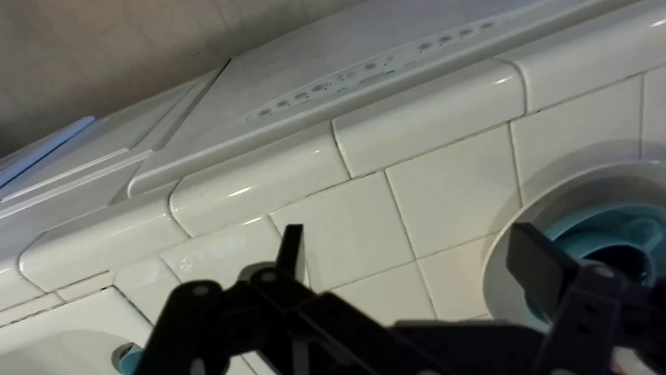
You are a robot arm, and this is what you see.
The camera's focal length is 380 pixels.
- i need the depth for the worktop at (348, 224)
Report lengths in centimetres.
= 35.8
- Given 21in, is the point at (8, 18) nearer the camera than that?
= No
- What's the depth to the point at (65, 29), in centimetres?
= 110.4
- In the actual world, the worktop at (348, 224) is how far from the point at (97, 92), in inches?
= 46.1
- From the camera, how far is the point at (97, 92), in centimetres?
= 118.8
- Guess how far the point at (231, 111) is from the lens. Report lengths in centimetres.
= 50.6
